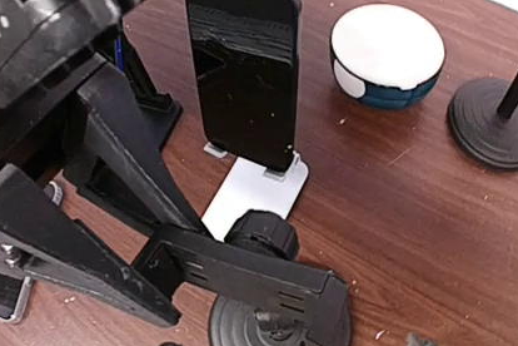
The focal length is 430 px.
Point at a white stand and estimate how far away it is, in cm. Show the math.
Location: (252, 188)
Edge pixels: (225, 177), (287, 215)
Size in the image = sqrt((287 - 225)^2 + (215 - 177)^2) = 73 px
True size ≈ 6.8 cm
Depth = focal length * true size / size in the image = 430 * 6.8 / 73 = 40.1 cm
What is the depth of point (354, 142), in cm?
40.8
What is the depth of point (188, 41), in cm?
49.4
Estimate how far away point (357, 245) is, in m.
0.353
